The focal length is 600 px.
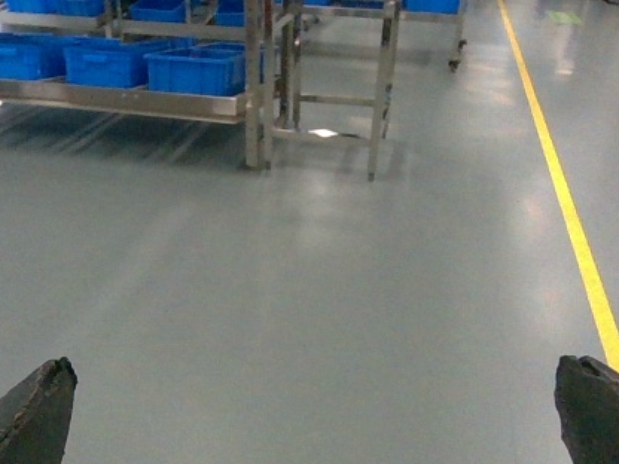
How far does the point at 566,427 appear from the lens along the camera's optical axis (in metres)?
0.101

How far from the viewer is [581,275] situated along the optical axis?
2060 mm

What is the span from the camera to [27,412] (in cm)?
7.9

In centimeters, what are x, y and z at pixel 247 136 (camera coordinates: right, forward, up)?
(-27.4, 262.8, 42.0)

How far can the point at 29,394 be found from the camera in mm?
82

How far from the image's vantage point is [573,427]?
0.326 ft

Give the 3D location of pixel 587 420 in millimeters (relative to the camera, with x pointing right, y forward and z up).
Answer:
(43, 95, -29)

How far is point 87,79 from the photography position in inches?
100.97

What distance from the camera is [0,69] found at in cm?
261.6

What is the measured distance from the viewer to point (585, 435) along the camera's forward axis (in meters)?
0.096

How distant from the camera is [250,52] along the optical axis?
7.967 feet
